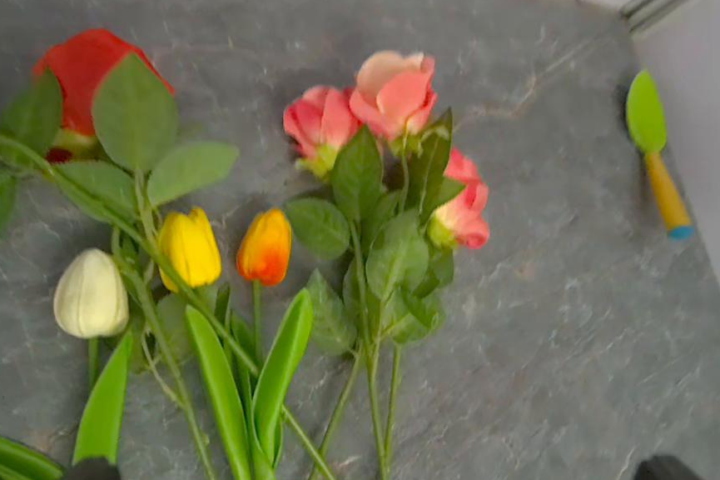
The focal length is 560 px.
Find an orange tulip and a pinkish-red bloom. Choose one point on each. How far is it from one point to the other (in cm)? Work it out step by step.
Orange tulip: pixel (264, 250), depth ~ 35.4 cm
Pinkish-red bloom: pixel (391, 97), depth ~ 40.8 cm
Difference in the image plane ~ 12.7 cm
Depth difference = 40.8 - 35.4 = 5.4 cm
Distance = sqrt(difference in the image plane**2 + depth difference**2) = sqrt(12.7**2 + 5.4**2) = 13.8 cm
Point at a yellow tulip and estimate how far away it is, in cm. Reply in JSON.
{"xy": [191, 253], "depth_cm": 32.7}
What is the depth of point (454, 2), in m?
0.588
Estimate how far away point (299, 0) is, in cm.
48.0
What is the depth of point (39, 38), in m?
0.360
